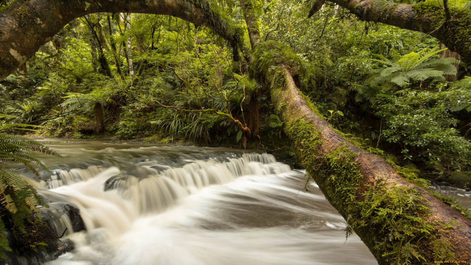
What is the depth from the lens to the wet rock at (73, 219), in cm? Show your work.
Edges: (69, 204), (80, 230)
Real span parallel to the image plane ≈ 34.9 cm
Span in pixels = sqrt((80 - 69)^2 + (230 - 204)^2) = 28 px
Focal length ≈ 190 px
Depth = focal length * real span / span in pixels = 190 * 34.9 / 28 = 236.8 cm
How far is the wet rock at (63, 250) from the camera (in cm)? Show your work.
Edges: (54, 255), (73, 243)
Real span parallel to the image plane ≈ 24.0 cm
Span in pixels = sqrt((73 - 54)^2 + (255 - 243)^2) = 22 px
Depth = focal length * real span / span in pixels = 190 * 24.0 / 22 = 207.3 cm
